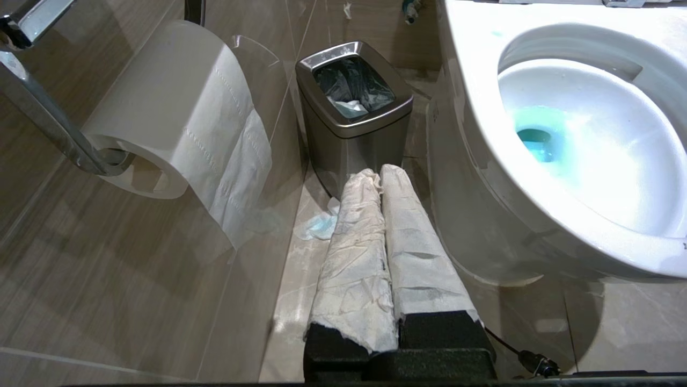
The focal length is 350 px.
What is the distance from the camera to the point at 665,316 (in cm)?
71.4

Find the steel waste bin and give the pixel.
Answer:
(354, 115)

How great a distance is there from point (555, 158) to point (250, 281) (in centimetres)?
60.3

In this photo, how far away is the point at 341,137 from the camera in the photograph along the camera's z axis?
0.650 meters

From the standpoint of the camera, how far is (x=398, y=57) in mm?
1127

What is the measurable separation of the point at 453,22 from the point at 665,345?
74.5 cm

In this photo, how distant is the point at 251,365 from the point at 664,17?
901 mm

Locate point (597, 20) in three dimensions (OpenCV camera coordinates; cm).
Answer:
(40.3, -28.1, 55.4)

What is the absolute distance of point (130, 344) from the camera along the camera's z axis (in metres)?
0.313

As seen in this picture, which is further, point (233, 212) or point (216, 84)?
point (233, 212)

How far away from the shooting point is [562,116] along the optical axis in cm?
64.8

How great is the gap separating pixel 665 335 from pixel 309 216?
0.785 m

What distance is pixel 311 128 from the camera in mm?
751

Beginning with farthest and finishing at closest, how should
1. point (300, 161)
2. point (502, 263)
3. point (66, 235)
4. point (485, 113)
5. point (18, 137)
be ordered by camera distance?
point (300, 161) > point (502, 263) > point (485, 113) > point (66, 235) > point (18, 137)

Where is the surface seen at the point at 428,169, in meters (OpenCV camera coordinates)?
(0.215, -0.071, 0.896)

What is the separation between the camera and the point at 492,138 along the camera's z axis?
1.449 feet

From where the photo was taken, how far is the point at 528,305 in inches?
28.73

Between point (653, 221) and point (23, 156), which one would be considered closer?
point (23, 156)
